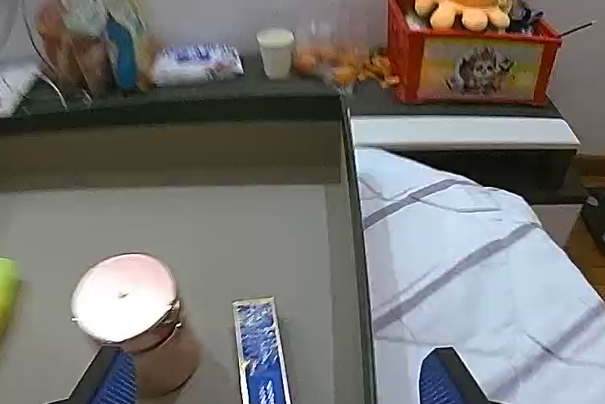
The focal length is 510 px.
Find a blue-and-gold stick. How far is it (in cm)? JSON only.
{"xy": [265, 383], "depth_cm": 21.3}
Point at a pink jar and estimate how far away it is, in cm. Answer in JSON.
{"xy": [136, 322], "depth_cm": 19.4}
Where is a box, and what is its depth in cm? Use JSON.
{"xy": [357, 255], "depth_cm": 21.6}
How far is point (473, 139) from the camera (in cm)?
86.9
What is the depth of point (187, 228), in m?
0.302
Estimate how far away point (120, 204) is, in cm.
32.1
